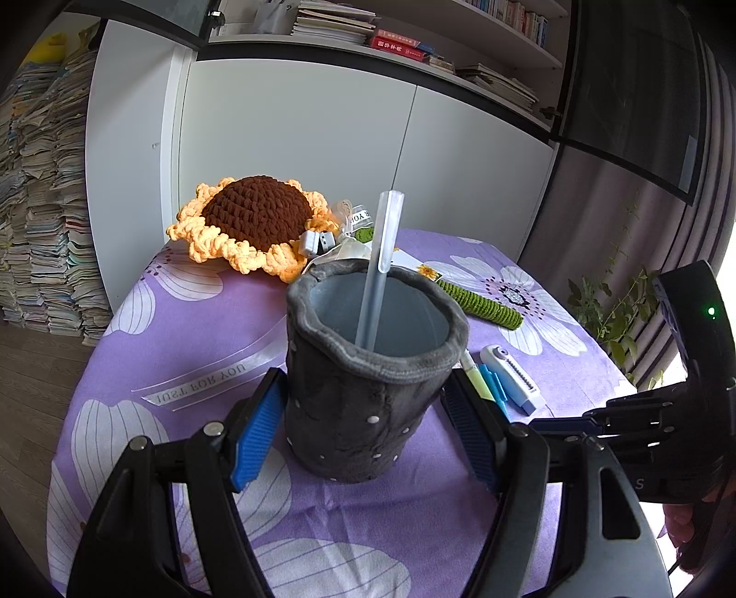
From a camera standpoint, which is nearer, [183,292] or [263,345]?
[263,345]

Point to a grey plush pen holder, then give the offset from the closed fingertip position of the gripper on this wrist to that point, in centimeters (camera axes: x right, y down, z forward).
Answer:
(368,396), offset (0.0, -0.5, -4.5)

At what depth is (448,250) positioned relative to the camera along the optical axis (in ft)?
1.526

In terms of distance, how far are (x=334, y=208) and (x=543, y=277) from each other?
0.822 meters

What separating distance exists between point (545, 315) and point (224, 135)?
27.36 inches

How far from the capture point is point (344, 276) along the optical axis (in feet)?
0.413

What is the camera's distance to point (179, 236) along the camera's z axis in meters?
0.234

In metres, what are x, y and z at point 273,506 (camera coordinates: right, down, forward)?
(-0.049, 0.105, 0.110)

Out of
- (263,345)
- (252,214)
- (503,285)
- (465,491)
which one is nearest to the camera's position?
(465,491)

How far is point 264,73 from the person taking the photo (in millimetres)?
417

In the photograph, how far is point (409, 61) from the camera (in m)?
0.481

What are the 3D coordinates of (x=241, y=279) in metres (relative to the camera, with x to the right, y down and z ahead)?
(-0.132, -0.021, 0.269)

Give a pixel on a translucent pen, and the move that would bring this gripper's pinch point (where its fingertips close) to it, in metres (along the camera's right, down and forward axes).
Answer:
[382, 262], offset (0.006, -0.052, -0.004)

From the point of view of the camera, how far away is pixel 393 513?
0.120m

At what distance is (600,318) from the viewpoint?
1.540ft

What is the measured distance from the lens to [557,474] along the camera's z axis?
6.1cm

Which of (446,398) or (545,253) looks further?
(545,253)

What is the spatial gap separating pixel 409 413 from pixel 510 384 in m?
0.157

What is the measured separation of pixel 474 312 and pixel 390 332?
0.198 meters
